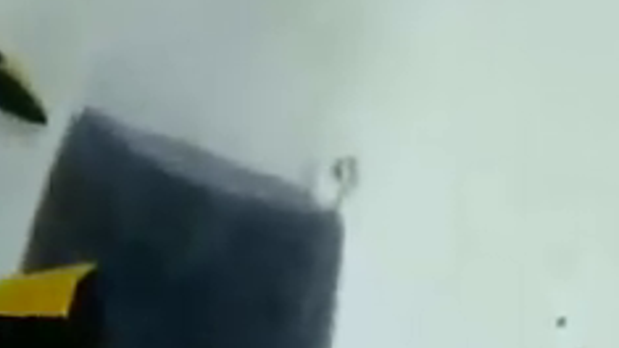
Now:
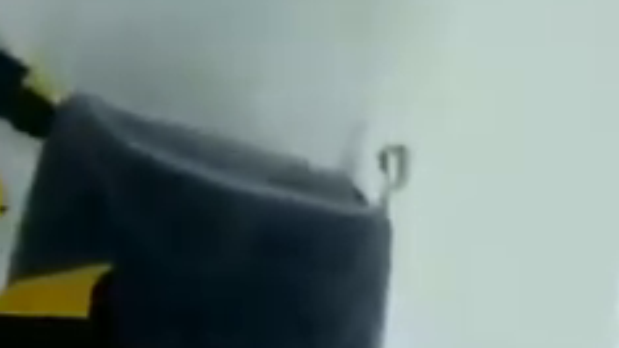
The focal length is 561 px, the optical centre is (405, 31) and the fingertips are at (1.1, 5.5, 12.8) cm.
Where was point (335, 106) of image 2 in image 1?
[295, 124]
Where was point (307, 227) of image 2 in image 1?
[269, 224]
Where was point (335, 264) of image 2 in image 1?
[294, 256]
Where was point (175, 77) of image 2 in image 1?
[153, 90]
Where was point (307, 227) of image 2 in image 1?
[269, 224]
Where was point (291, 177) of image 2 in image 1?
[256, 181]
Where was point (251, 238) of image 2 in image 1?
[220, 230]
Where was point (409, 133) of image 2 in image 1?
[362, 150]
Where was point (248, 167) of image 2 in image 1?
[219, 170]
